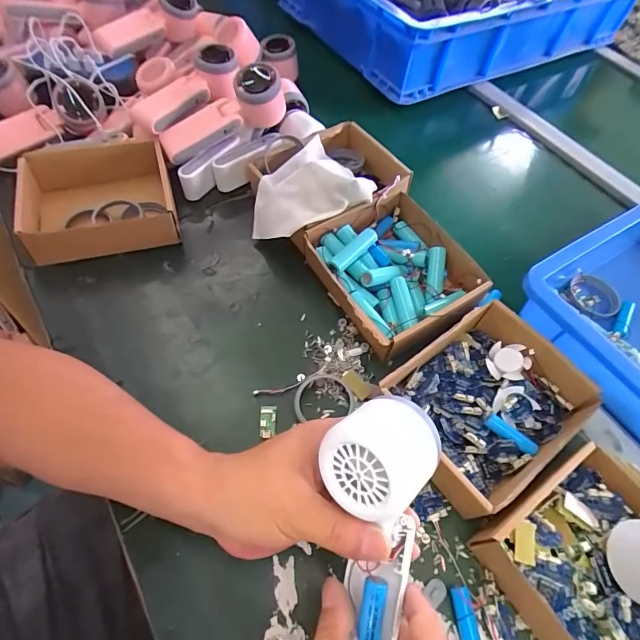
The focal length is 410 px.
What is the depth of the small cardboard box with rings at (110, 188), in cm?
49.2
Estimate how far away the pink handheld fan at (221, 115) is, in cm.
52.3
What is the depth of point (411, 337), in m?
0.438
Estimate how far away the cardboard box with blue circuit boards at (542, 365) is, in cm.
39.3
